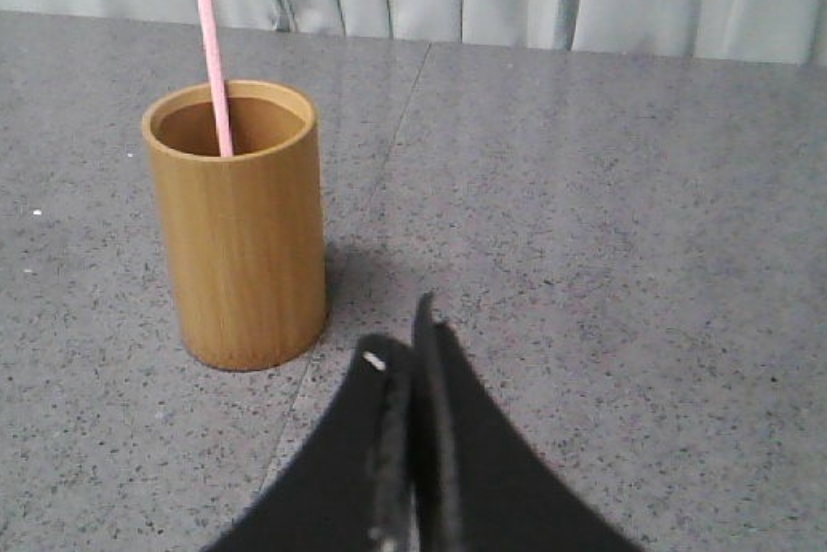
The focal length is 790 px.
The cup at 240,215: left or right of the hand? left
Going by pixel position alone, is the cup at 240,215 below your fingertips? no
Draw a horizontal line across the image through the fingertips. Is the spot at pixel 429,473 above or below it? below
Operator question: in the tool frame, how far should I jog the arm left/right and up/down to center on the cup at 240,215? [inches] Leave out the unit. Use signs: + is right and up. -2.9, -2.8
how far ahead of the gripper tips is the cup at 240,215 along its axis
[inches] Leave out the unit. 9.0
